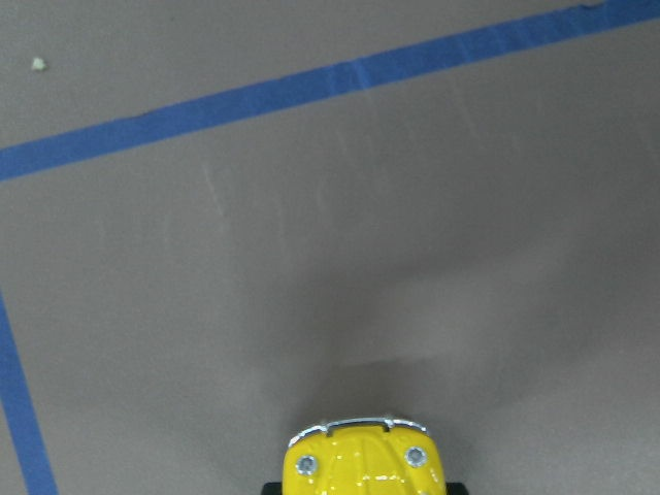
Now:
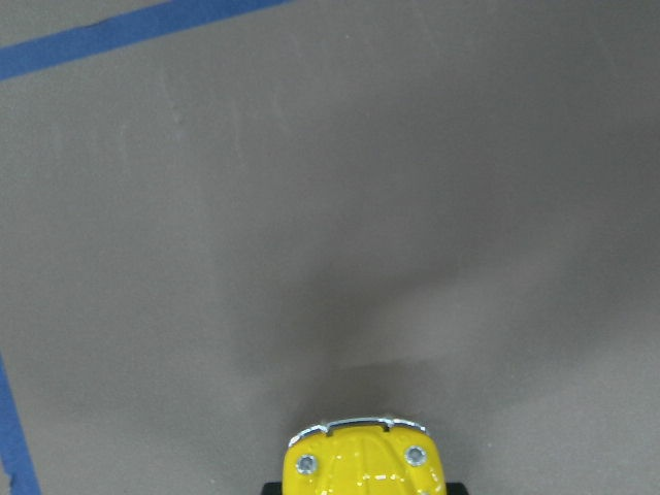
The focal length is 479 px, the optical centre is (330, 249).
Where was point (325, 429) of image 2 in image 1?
moved
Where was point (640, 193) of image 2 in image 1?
out of view
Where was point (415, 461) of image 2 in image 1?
moved
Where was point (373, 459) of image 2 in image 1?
moved
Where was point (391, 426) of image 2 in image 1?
moved
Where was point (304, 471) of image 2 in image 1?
moved
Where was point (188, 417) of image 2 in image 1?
out of view
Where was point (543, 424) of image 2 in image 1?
out of view
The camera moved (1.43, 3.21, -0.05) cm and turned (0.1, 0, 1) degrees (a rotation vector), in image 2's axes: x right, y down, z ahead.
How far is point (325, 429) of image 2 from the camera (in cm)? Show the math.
In image 1: it moved, so can't triangulate
Depth by eye ≈ 14.2 cm
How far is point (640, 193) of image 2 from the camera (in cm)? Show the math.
In image 1: out of view, so can't triangulate
Depth by eye ≈ 16.5 cm
